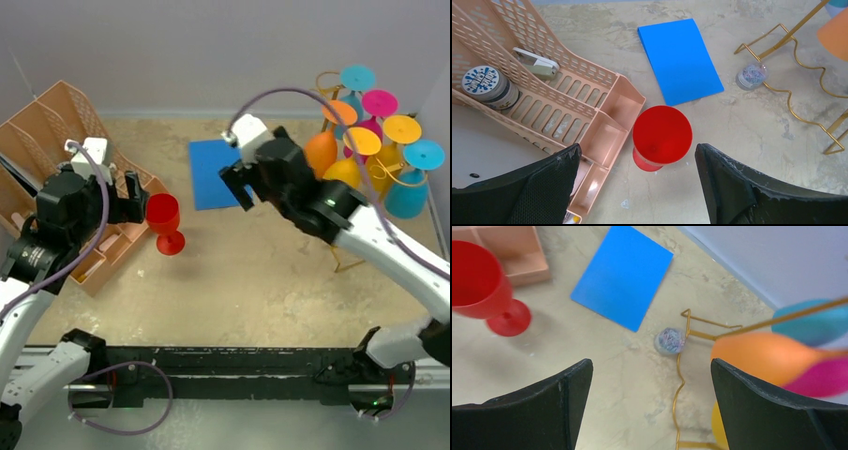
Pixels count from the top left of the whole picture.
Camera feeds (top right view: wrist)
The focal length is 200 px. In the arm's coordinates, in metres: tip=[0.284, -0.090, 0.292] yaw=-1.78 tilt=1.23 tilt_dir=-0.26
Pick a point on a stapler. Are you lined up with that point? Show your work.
Stapler: at (536, 63)
Spot straight below the gripper: (630, 179)
Gap right in the picture ≈ -0.214 m
Gap up in the picture ≈ 0.232 m
Picture right, in the arm's axes = (cos(yaw), sin(yaw)) = (cos(-1.78), sin(-1.78)) = (-0.208, -0.978)
Picture up, in the arm's axes = (-sin(yaw), cos(yaw)) = (0.978, -0.208)
Move = gap right · picture right + gap up · picture up = -0.214 · (-0.208, -0.978) + 0.232 · (0.978, -0.208) = (0.271, 0.161) m
Target = tip + move = (0.284, -0.090) + (0.271, 0.161) = (0.555, 0.071) m
Length of the move = √(0.271² + 0.161²) = 0.315 m
Lined up (within 0.02 m)? 0.315 ≥ 0.02, so no
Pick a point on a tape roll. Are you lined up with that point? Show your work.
Tape roll: at (484, 84)
Spot straight below the gripper: (630, 179)
Gap right in the picture ≈ -0.267 m
Gap up in the picture ≈ 0.151 m
Picture right, in the arm's axes = (cos(yaw), sin(yaw)) = (cos(-1.78), sin(-1.78)) = (-0.208, -0.978)
Picture up, in the arm's axes = (-sin(yaw), cos(yaw)) = (0.978, -0.208)
Move = gap right · picture right + gap up · picture up = -0.267 · (-0.208, -0.978) + 0.151 · (0.978, -0.208) = (0.203, 0.230) m
Target = tip + move = (0.284, -0.090) + (0.203, 0.230) = (0.487, 0.140) m
Length of the move = √(0.203² + 0.230²) = 0.307 m
Lined up (within 0.02 m)? 0.307 ≥ 0.02, so no
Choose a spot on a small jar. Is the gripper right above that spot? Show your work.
Small jar: at (751, 75)
Spot straight below the gripper: (630, 179)
Gap right in the picture ≈ 0.280 m
Gap up in the picture ≈ 0.238 m
Picture right, in the arm's axes = (cos(yaw), sin(yaw)) = (cos(-1.78), sin(-1.78)) = (-0.208, -0.978)
Picture up, in the arm's axes = (-sin(yaw), cos(yaw)) = (0.978, -0.208)
Move = gap right · picture right + gap up · picture up = 0.280 · (-0.208, -0.978) + 0.238 · (0.978, -0.208) = (0.175, -0.323) m
Target = tip + move = (0.284, -0.090) + (0.175, -0.323) = (0.459, -0.413) m
Length of the move = √(0.175² + (-0.323)²) = 0.367 m
Lined up (within 0.02 m)? 0.367 ≥ 0.02, so no
